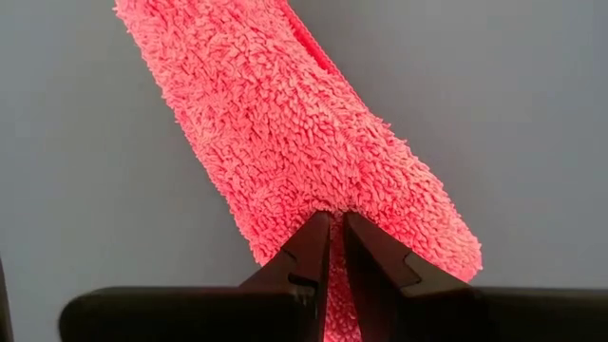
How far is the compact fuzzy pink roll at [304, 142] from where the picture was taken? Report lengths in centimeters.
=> 10.9
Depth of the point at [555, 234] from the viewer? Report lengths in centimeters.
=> 12.8
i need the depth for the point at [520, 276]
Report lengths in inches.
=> 5.0
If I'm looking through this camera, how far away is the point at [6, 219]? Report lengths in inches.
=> 6.6
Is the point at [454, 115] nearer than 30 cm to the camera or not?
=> Yes.
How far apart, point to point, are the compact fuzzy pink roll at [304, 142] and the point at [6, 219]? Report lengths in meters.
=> 0.178
